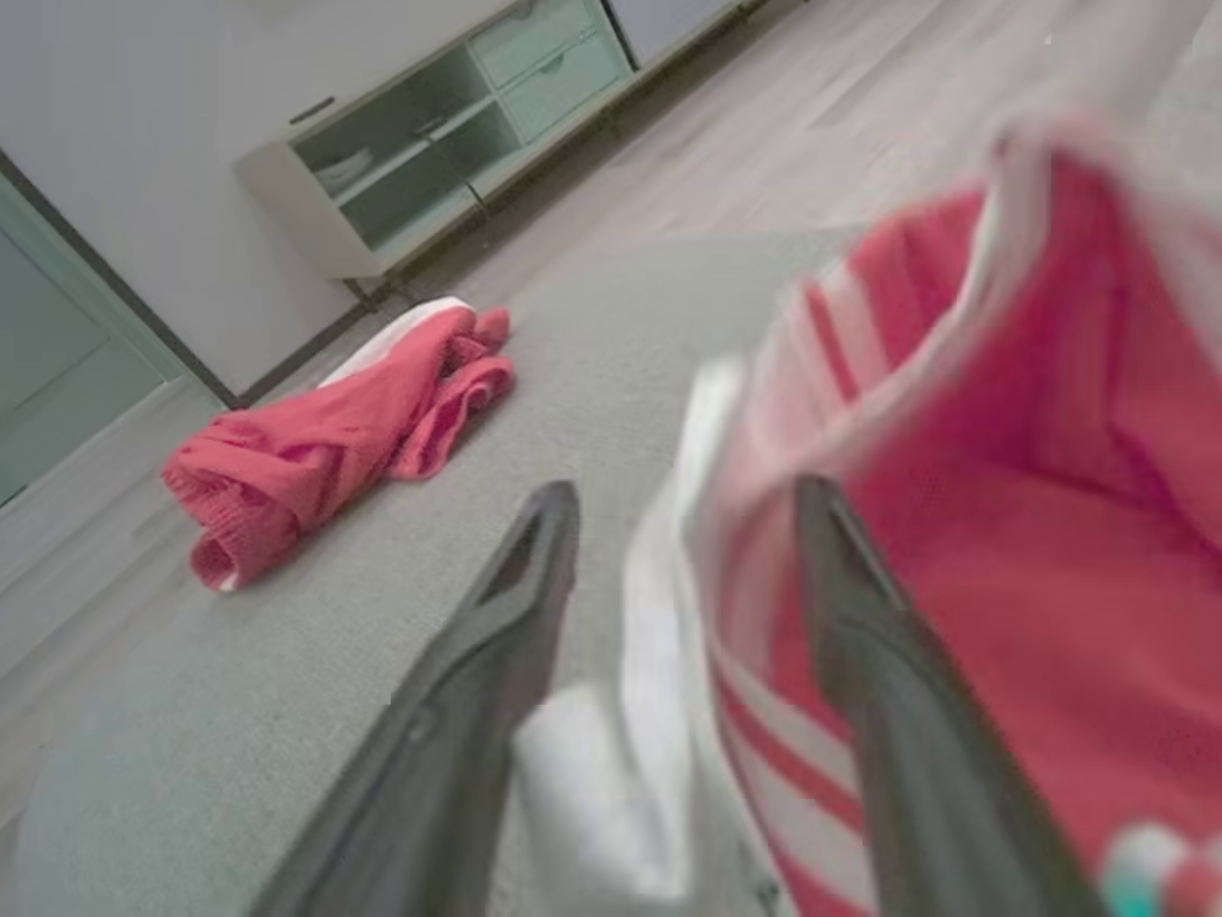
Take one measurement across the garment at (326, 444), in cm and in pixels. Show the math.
Physical size ≈ 19.2 cm
Edge pixels: (198, 519), (506, 339)
Apparent size = √((506 − 198)² + (519 − 339)²) = 357 px
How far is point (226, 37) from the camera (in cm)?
175.1
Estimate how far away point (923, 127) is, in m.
1.343
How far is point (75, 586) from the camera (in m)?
1.559
